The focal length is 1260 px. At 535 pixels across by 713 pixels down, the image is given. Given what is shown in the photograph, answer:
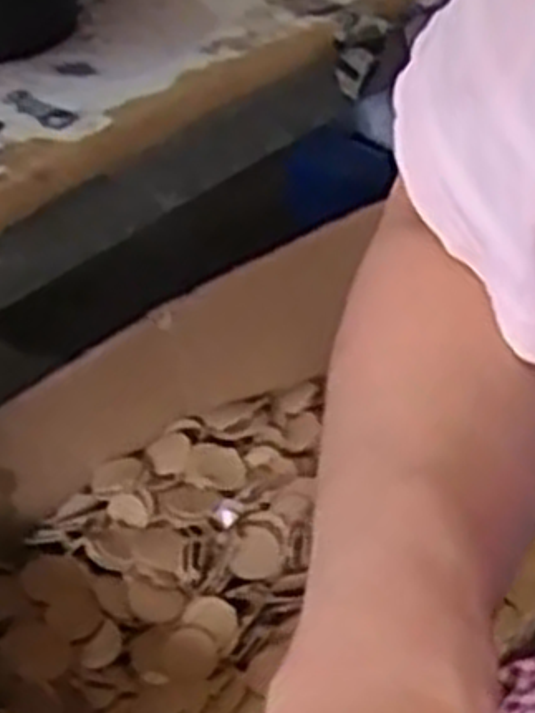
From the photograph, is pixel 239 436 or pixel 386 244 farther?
pixel 239 436

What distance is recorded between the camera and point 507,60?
331mm

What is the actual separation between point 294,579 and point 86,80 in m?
0.295

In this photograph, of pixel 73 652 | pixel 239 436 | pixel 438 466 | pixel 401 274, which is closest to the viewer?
pixel 438 466

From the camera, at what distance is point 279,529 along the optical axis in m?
0.739

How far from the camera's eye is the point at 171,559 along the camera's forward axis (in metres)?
0.717

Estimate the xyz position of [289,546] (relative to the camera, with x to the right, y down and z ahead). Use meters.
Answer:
(0.013, 0.112, 0.734)

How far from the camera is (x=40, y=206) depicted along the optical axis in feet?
1.888

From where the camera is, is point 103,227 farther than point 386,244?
Yes

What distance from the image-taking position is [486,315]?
373 mm

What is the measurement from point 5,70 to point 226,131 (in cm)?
11.6

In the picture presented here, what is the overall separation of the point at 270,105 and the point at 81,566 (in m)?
0.278

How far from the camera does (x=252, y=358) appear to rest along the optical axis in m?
0.828

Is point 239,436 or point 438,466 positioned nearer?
point 438,466

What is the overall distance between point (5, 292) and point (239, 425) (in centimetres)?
25.8

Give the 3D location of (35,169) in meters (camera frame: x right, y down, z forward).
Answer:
(-0.104, -0.083, 0.585)

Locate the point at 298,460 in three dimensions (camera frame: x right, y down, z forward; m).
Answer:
(0.020, 0.065, 0.783)

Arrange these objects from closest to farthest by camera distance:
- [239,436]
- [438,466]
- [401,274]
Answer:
[438,466] → [401,274] → [239,436]

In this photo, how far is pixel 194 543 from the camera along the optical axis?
2.370ft

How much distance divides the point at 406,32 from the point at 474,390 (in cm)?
45.2

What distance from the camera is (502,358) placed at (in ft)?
1.207

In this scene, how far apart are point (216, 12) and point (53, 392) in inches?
9.02

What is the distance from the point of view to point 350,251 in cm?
85.5
